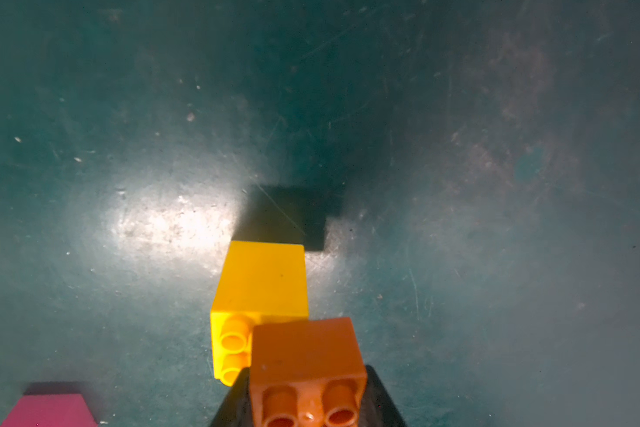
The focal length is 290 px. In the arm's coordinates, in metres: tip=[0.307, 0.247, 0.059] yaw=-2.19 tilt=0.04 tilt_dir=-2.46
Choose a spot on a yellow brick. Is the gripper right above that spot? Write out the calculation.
Yellow brick: pixel (262, 291)
Spot straight below the gripper: (298, 387)
Offset right in the image ≈ -0.012 m
Offset up in the image ≈ 0.022 m
Image right, in the arm's axes = (cos(yaw), sin(yaw)) = (cos(-2.19), sin(-2.19)) = (-0.580, -0.814)
Image up, in the arm's axes = (-sin(yaw), cos(yaw)) = (0.814, -0.580)
Move = offset right × image right + offset up × image up = -0.012 × (-0.580, -0.814) + 0.022 × (0.814, -0.580) = (0.025, -0.003) m
Goal = tip + move = (0.307, 0.247) + (0.025, -0.003) = (0.332, 0.244) m
Distance to move = √(0.025² + (-0.003)²) = 0.025 m
Lined up (within 0.02 m)? 0.025 ≥ 0.02, so no
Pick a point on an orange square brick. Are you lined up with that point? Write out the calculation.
Orange square brick: pixel (308, 376)
Spot straight below the gripper: (298, 387)
Offset right in the image ≈ 0.002 m
Offset up in the image ≈ 0.025 m
Image right, in the arm's axes = (cos(yaw), sin(yaw)) = (cos(-2.19), sin(-2.19)) = (-0.580, -0.814)
Image up, in the arm's axes = (-sin(yaw), cos(yaw)) = (0.814, -0.580)
Move = offset right × image right + offset up × image up = 0.002 × (-0.580, -0.814) + 0.025 × (0.814, -0.580) = (0.019, -0.016) m
Goal = tip + move = (0.307, 0.247) + (0.019, -0.016) = (0.326, 0.231) m
Distance to move = √(0.019² + (-0.016)²) = 0.025 m
Lined up (within 0.02 m)? 0.025 ≥ 0.02, so no
